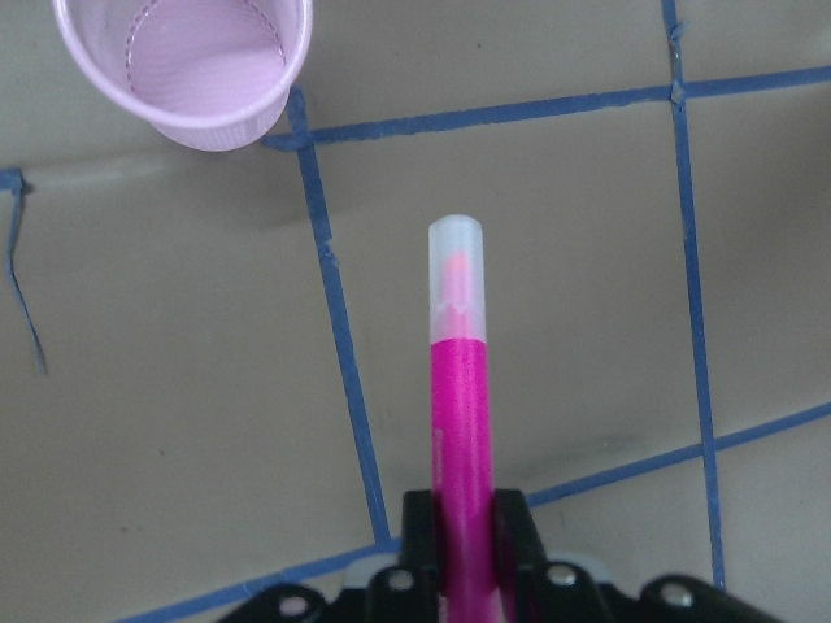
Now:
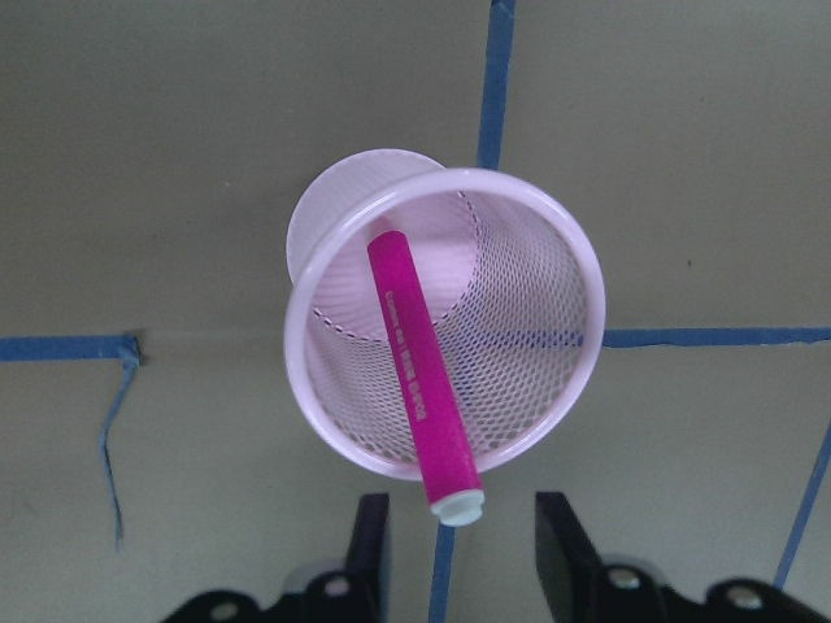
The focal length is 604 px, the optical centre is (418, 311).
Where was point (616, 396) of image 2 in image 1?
[457, 177]
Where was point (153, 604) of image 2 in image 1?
[85, 428]
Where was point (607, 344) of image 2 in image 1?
[430, 128]
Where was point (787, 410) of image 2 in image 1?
[630, 174]
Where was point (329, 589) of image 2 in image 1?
on the gripper
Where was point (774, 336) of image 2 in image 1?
[587, 104]
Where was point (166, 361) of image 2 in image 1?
[49, 187]
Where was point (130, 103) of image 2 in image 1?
out of view
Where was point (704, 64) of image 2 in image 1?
out of view
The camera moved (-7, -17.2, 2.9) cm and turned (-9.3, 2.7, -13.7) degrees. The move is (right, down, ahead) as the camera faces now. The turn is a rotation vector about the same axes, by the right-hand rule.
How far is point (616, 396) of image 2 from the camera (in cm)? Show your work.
Match in image 1: (457, 177)
Lens distortion: small
Corrected for the turn = (457, 177) rotated by (9.3, -2.7, 13.7) degrees = (474, 81)
Parallax in y = 81 − 396 = -315 px
Pixels from centre = 81 − 311 = -230 px
Depth = (focal length × move down − pixels from centre × move ahead) ÷ parallax = (604 × (-17.2) − (-230) × 2.9) ÷ (-315) = (-10388.8 − (-667)) ÷ (-315) = -9721.8 ÷ (-315) = 30.9 cm
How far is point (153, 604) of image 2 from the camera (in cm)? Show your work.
Match in image 1: (85, 428)
Lens distortion: small
Corrected for the turn = (85, 428) rotated by (9.3, -2.7, 13.7) degrees = (43, 245)
Parallax in y = 245 − 604 = -359 px
Pixels from centre = 245 − 311 = -66 px
Depth = (focal length × move down − pixels from centre × move ahead) ÷ parallax = (604 × (-17.2) − (-66) × 2.9) ÷ (-359) = (-10388.8 − (-191.4)) ÷ (-359) = -10197.4 ÷ (-359) = 28.4 cm
